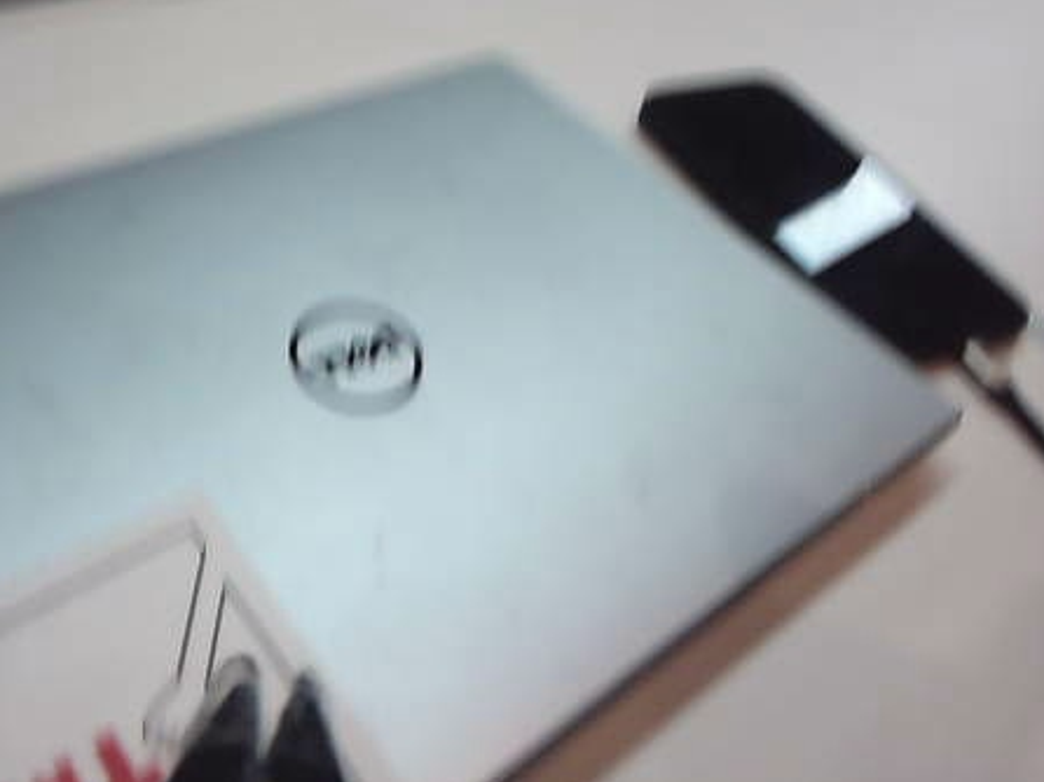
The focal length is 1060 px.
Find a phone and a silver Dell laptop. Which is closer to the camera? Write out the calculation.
Phone: pixel (804, 190), depth: about 43.8 cm
Silver Dell laptop: pixel (502, 408), depth: about 31.0 cm
Comparison: 31.0 < 43.8
Answer: silver Dell laptop
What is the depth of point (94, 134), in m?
0.409
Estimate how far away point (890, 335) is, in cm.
38.2
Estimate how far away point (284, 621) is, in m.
0.250
